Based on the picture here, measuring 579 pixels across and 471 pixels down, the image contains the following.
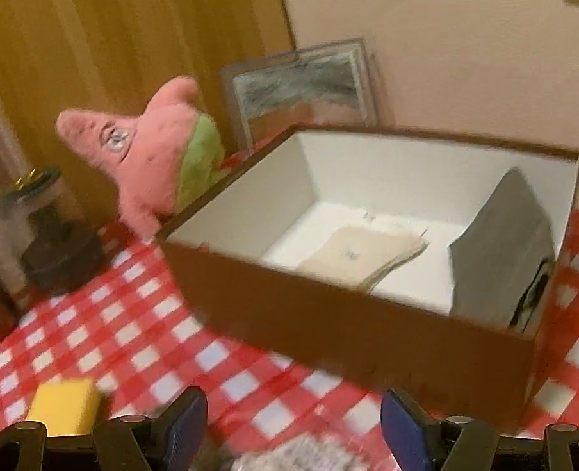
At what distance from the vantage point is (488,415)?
299mm

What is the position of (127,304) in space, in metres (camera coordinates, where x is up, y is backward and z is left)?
(-0.081, -0.557, 0.199)

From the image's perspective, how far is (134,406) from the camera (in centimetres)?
41.9

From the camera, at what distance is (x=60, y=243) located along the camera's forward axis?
0.593 metres

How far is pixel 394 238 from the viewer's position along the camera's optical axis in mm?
512

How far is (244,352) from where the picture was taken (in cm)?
44.5

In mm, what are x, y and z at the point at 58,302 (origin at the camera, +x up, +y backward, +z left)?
(-86, -603, 320)

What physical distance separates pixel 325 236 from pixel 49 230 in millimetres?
360

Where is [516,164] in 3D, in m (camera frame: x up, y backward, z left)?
(0.074, -0.427, -0.221)

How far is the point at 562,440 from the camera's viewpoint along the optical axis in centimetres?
7.5

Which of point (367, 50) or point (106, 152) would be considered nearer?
point (106, 152)

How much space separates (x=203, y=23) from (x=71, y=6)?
0.721 feet

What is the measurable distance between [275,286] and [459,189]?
0.249 metres

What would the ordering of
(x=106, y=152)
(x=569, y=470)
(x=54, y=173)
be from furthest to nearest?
(x=106, y=152), (x=54, y=173), (x=569, y=470)

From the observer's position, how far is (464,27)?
526mm

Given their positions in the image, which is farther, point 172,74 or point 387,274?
point 172,74

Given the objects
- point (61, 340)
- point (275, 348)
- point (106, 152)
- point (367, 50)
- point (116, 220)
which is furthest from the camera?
point (116, 220)

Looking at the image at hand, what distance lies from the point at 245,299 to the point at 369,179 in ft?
0.793

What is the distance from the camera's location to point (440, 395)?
319mm

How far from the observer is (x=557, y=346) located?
0.354 m

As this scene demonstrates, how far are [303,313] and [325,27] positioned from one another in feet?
1.839

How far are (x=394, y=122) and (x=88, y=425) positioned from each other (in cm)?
60.3
